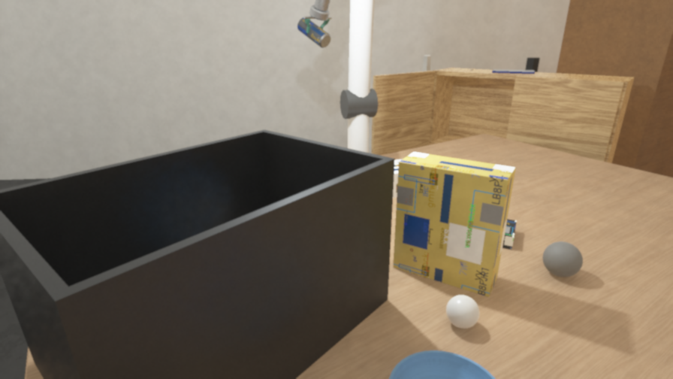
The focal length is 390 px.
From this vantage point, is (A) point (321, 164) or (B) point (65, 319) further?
(A) point (321, 164)

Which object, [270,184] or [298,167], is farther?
[270,184]

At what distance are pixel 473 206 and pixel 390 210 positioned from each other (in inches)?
4.90

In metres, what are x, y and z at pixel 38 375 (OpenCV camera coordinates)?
(-0.350, 0.218, 0.463)

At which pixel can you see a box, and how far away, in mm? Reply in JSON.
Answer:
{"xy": [451, 219], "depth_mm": 585}

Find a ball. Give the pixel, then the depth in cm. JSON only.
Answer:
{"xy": [463, 311], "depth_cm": 51.2}

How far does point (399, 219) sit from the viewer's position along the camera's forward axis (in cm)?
63.3

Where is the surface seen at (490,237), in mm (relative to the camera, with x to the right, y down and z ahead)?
(219, 68, 562)

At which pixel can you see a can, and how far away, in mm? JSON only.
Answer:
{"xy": [315, 33], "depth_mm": 1372}

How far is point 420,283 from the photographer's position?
0.628 m

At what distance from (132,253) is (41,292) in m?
0.273

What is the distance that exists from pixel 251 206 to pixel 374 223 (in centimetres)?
25.4

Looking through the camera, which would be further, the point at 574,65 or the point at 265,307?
the point at 574,65

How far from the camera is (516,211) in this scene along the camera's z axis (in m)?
0.875

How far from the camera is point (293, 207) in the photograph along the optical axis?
0.384m

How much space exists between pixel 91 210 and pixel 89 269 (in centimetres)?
7.6

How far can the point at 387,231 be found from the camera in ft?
1.767

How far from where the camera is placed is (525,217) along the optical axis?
2.776ft

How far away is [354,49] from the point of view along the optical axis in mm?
949

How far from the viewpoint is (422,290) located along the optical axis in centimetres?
61.0
